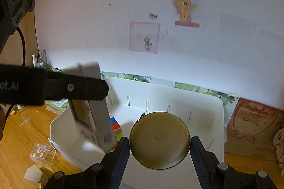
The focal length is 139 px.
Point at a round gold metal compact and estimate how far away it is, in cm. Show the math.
Pixel: (160, 141)
Edge pixels: (130, 145), (190, 136)
Size in pixels = √((190 − 130)² + (145 − 136)²) = 61 px
Actual size ≈ 5.1 cm
Distance = focal length × actual size / size in pixels = 139 × 5.1 / 61 = 11.6 cm
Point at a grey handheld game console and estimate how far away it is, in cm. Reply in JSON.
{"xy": [91, 112], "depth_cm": 11.0}
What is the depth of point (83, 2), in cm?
25.9
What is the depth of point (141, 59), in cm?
31.3
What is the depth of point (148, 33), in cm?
27.4
